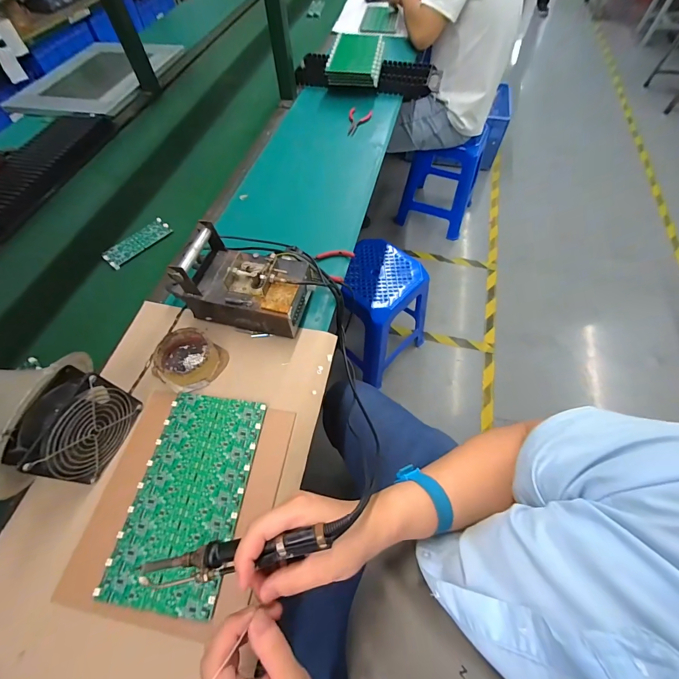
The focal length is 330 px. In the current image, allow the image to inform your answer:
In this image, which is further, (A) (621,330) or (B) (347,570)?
(A) (621,330)

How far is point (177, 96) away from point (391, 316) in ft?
3.115

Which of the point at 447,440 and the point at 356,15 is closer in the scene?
the point at 447,440

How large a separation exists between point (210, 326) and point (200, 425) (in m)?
0.179

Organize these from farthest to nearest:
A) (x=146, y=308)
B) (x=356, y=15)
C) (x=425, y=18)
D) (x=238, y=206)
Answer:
1. (x=356, y=15)
2. (x=425, y=18)
3. (x=238, y=206)
4. (x=146, y=308)

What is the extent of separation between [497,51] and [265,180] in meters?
0.968

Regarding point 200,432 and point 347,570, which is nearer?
point 347,570

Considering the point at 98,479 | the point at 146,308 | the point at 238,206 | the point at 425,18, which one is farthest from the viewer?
the point at 425,18

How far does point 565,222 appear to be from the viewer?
6.320ft

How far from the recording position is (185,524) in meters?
0.408

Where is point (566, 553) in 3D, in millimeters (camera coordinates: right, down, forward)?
(143, 135, 208)

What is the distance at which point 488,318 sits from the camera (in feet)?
4.684

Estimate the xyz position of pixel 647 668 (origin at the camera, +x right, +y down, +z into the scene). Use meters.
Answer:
(0.125, 0.133, 0.133)

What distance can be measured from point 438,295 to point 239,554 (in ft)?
5.202

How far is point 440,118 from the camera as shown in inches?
49.35

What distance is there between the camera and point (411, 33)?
1.124 meters

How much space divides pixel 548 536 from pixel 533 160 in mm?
2418

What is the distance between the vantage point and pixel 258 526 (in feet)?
0.958

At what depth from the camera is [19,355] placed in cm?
52.7

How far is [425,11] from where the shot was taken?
1066 mm

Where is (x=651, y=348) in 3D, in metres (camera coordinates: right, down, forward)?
(1.368, 0.042, 1.441)

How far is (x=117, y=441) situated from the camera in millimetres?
457

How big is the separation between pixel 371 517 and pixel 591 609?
0.617 feet
